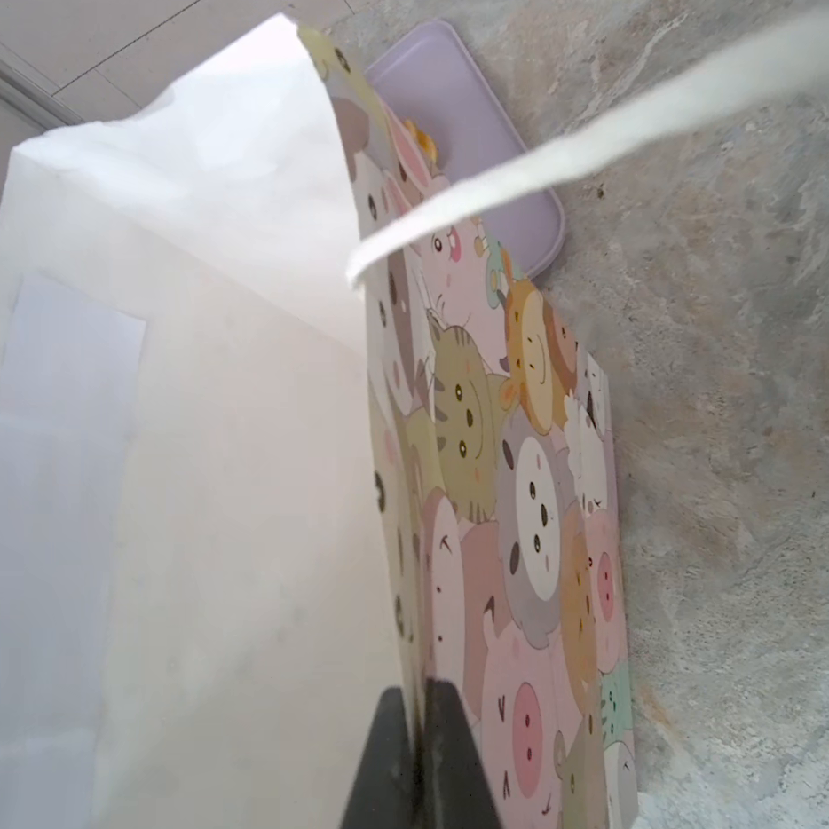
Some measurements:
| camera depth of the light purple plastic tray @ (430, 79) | 517 mm. |
